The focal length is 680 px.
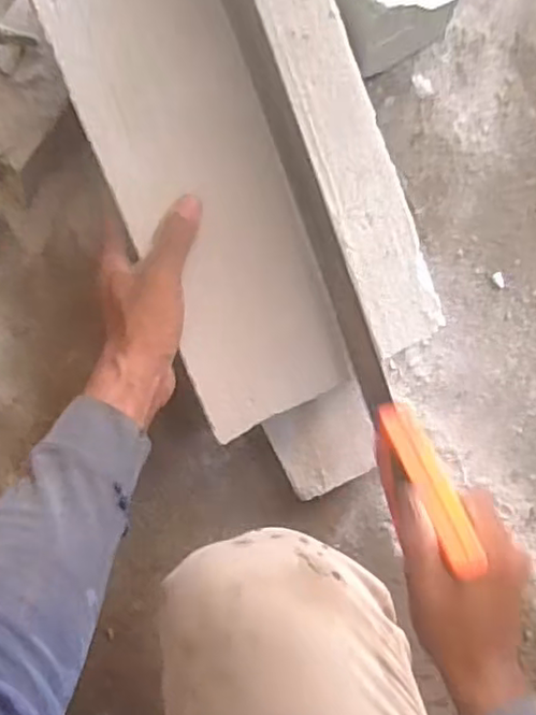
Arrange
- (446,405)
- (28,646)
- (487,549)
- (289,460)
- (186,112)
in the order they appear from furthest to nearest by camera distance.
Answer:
1. (446,405)
2. (289,460)
3. (186,112)
4. (487,549)
5. (28,646)

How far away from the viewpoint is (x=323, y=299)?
0.53m

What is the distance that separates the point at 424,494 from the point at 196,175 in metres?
0.28

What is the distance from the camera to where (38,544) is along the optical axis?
38.0 cm

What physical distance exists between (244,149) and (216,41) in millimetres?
73

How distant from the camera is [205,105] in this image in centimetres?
53.3

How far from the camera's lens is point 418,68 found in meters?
0.74

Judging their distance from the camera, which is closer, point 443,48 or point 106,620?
point 106,620

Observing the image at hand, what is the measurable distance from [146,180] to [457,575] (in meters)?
0.35

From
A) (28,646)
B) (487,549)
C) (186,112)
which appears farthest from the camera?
(186,112)

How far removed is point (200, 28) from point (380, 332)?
0.25m

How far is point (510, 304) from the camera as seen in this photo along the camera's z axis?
710 millimetres

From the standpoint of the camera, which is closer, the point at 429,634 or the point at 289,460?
the point at 429,634

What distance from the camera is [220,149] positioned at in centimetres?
53.2

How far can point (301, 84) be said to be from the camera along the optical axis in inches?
21.18

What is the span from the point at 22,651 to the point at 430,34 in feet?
2.10

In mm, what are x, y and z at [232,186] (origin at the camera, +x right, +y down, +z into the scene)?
(-26, -115, 530)

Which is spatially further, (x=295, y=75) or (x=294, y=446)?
(x=294, y=446)

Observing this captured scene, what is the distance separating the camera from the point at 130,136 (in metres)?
0.53

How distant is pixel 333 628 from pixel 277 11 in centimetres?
42.7

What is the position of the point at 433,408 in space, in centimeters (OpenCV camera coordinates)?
(16.8, 5.8, 69.6)

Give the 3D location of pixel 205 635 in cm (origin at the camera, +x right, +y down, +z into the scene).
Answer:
(-3.4, 15.1, 34.2)

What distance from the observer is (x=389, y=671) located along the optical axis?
356 mm
